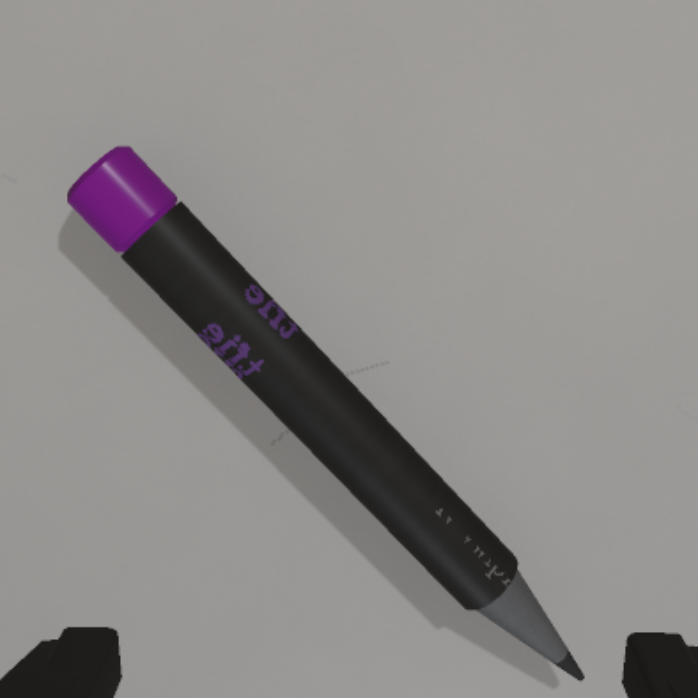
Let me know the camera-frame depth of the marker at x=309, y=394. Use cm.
Approximately 14.5 cm.
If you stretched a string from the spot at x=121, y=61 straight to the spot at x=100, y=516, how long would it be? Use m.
Approximately 0.079 m.
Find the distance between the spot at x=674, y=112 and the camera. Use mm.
Approximately 145 mm.
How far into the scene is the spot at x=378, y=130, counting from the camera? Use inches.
Approximately 5.7 in.
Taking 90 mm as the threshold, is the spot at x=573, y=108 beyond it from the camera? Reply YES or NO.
YES.
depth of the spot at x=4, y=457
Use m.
Approximately 0.162 m.
